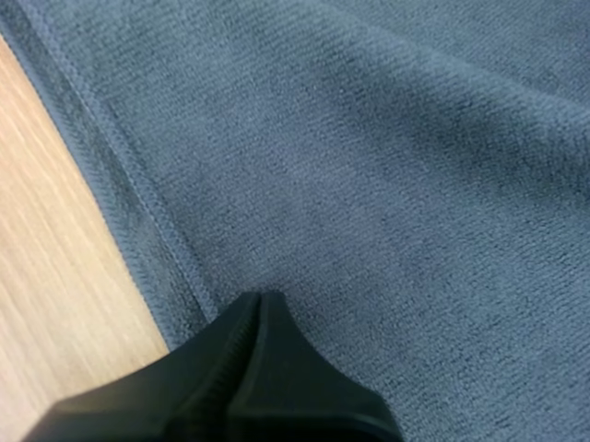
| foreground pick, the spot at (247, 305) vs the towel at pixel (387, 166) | spot at (247, 305) |
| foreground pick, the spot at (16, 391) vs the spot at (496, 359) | spot at (16, 391) |
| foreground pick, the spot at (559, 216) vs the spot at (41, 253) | spot at (41, 253) |
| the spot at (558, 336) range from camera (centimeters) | 13.6 |
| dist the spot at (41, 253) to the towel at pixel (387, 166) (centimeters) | 12.4 |
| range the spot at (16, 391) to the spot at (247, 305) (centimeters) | 7.4 |
